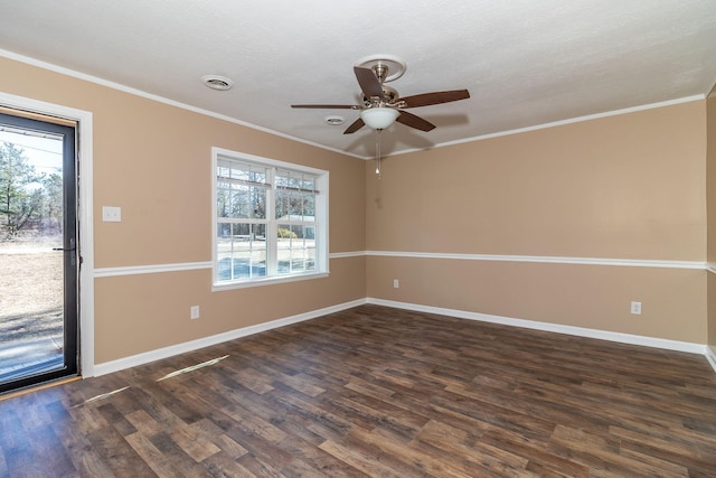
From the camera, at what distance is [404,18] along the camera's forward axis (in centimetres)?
205

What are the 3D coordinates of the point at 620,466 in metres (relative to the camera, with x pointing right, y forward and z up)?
(1.32, 1.73, -1.15)

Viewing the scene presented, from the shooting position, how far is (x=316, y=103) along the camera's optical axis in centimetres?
333

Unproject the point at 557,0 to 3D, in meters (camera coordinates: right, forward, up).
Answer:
(1.11, 1.90, 1.32)

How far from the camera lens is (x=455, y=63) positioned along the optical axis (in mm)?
2576

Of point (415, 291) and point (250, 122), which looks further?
point (415, 291)

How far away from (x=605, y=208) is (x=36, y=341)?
5.45 metres

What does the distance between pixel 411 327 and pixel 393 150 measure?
2.61 metres

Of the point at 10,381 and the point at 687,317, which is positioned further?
the point at 687,317

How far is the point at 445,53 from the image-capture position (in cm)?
243

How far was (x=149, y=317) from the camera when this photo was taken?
315 cm

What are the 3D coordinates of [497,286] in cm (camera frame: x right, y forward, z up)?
(181, 445, -61)

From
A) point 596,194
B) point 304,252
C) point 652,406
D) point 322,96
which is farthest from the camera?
point 304,252

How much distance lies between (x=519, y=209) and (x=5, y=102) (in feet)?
16.2

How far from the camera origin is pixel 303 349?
3.45 m

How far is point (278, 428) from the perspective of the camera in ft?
6.82

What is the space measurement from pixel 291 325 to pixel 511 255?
2.94m

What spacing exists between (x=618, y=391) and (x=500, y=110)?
2.71 m

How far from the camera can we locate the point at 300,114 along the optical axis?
3.67 m

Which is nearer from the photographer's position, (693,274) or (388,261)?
(693,274)

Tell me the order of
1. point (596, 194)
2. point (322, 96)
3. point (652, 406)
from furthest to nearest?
point (596, 194), point (322, 96), point (652, 406)

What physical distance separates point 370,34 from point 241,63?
1044 millimetres

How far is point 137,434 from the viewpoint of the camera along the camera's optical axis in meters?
2.00
